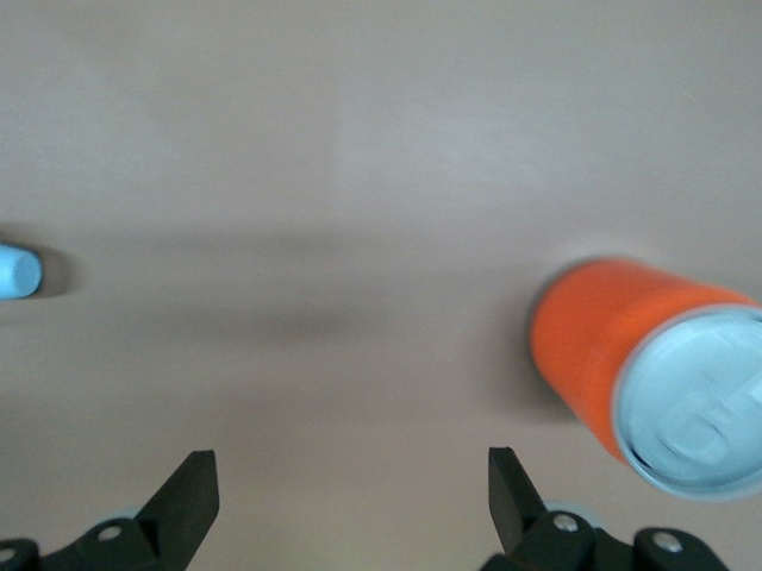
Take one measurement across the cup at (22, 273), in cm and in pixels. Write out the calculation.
Physical span ≈ 5.8 cm
Edge pixels: (22, 248), (22, 297)
Span in the image = 297 - 248 = 49 px
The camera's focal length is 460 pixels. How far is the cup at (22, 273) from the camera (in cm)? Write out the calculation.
Depth = focal length · physical span / span in the image = 460 · 5.8 / 49 = 54.4 cm
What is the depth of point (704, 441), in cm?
38.0
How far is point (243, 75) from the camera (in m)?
0.514
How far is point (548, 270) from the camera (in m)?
0.556
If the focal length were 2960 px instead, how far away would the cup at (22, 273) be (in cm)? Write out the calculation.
Depth = focal length · physical span / span in the image = 2960 · 5.8 / 49 = 350.4 cm
